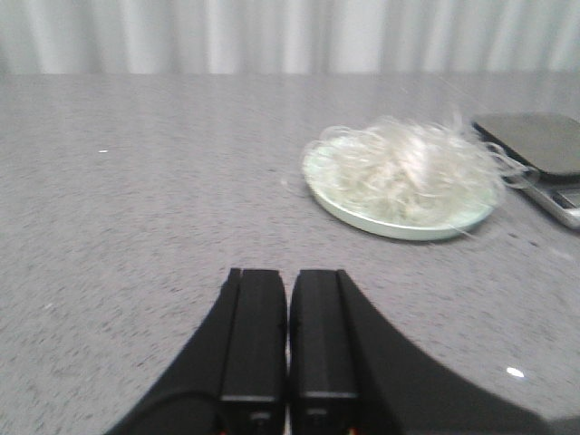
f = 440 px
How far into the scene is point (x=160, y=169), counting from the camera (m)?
Around 0.47 metres.
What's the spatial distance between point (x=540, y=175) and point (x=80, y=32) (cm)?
I get 68 centimetres.
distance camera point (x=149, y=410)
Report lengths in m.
I'd say 0.07 metres.
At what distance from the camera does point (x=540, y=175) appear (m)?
0.44 metres or so.
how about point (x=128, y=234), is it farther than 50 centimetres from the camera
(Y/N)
N.
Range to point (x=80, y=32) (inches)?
About 28 inches.
